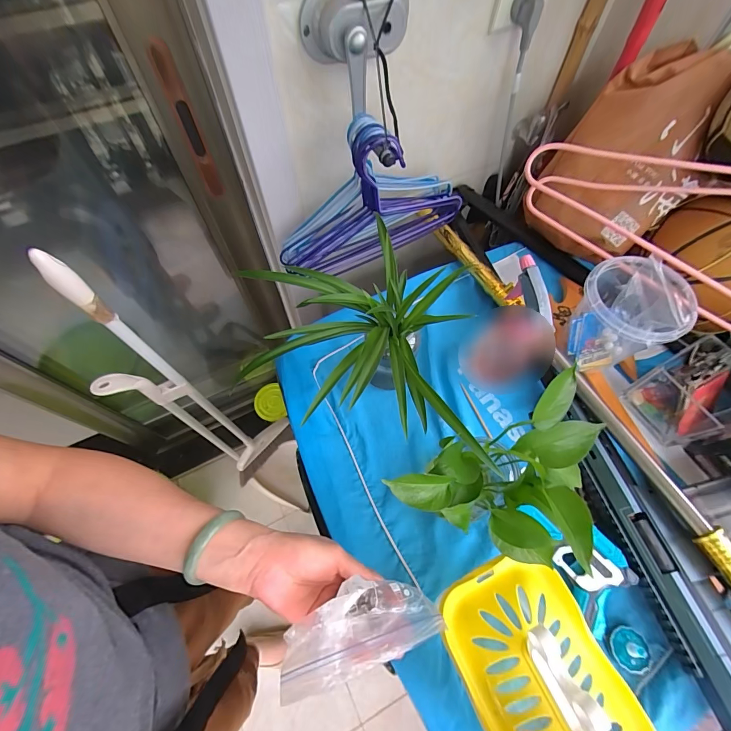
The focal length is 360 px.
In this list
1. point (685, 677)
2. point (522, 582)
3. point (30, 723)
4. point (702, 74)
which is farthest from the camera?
point (702, 74)

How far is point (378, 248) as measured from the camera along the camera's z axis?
59.9cm

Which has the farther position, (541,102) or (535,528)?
(541,102)

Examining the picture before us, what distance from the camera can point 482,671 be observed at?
0.302 m

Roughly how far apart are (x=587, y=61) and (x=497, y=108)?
0.539 ft

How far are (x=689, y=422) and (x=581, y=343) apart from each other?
16.6 cm

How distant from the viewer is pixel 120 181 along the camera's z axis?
5.964 ft

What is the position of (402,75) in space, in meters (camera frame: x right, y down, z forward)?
(0.051, -0.396, 0.486)

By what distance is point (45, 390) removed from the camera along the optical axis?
30.71 inches

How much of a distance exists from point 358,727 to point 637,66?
1.565 m

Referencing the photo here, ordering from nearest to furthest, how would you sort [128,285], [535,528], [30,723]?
[30,723] → [535,528] → [128,285]

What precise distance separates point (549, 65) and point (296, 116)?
1.447 ft

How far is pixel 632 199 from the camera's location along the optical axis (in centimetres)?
53.3

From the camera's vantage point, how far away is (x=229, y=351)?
1246 mm

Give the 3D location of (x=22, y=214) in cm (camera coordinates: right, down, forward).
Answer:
(-157.8, -69.7, 163.6)

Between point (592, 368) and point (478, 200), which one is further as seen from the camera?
point (478, 200)

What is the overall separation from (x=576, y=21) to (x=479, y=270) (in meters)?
0.398

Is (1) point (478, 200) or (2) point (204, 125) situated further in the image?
(1) point (478, 200)

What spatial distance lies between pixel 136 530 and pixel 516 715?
0.351 metres

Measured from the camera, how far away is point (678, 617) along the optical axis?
0.368 metres

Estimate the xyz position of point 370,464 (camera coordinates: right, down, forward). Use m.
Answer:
(0.007, 0.134, 0.483)

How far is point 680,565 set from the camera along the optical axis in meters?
0.389

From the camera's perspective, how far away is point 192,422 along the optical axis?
2.575 ft
